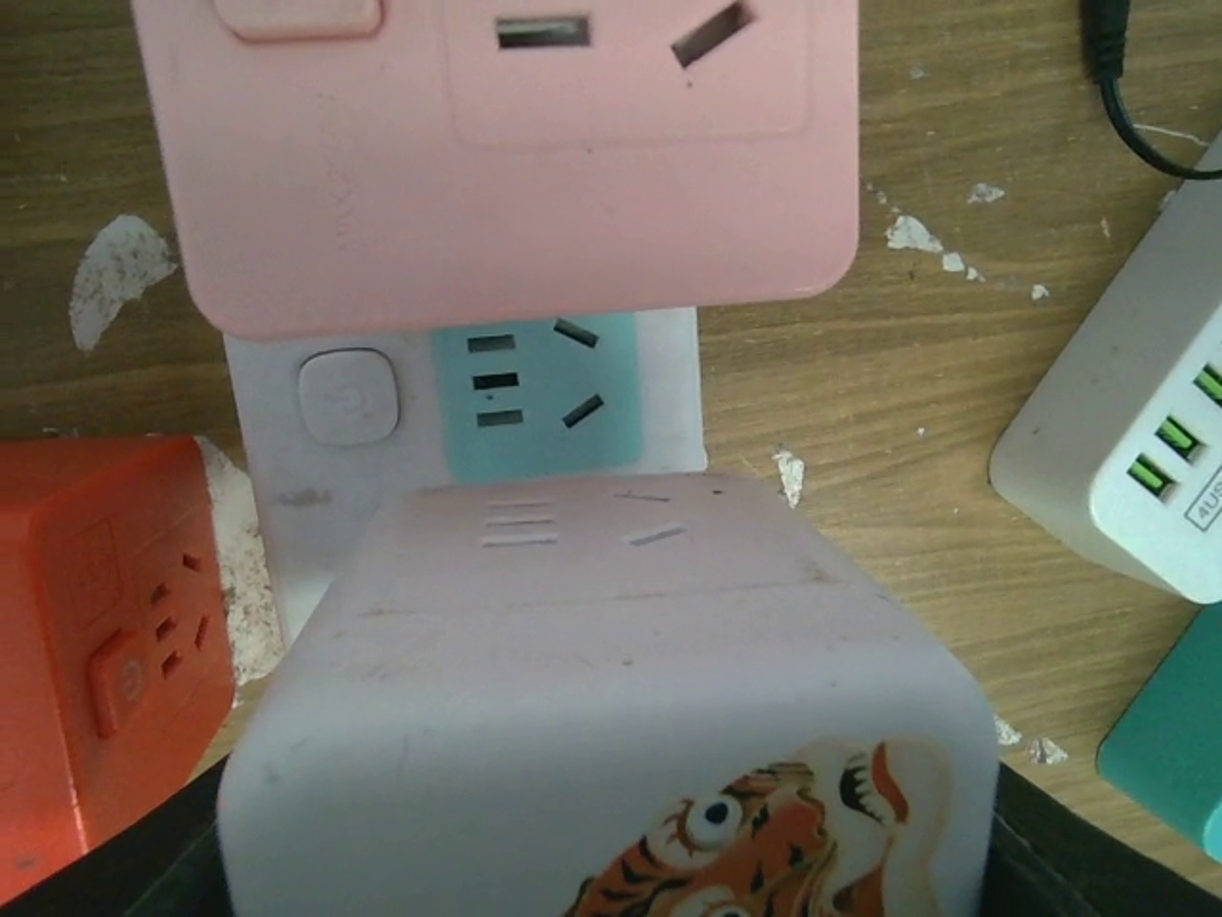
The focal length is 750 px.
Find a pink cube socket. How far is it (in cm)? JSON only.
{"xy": [497, 153], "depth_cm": 6.2}
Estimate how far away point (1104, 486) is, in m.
0.150
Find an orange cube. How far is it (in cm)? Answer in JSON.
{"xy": [98, 612], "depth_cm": 10.5}
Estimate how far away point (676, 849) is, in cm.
4.9
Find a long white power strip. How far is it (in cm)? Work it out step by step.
Position in the image: (659, 383)
Edges: (256, 490), (706, 461)
Size in pixels = sqrt((706 - 256)^2 + (490 - 461)^2) = 451 px
Physical size ≈ 7.7 cm
Distance from the camera = focal length * physical size / size in pixels = 750 * 7.7 / 451 = 12.8 cm
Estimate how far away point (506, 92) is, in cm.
6.1
